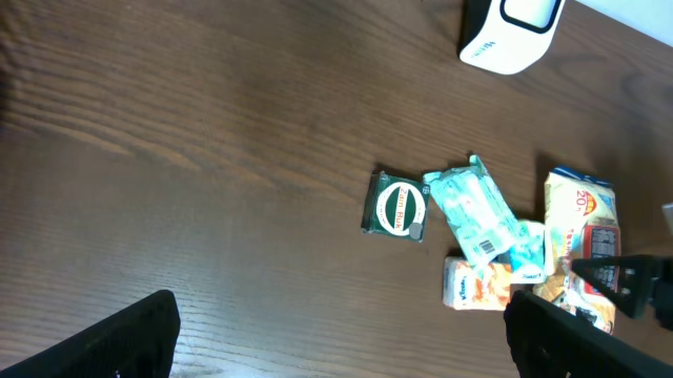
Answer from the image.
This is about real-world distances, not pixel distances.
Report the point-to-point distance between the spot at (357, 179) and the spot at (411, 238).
8.6 cm

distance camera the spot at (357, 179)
37.2 cm

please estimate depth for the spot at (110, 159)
30.4 cm

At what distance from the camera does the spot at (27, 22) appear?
29.1 cm

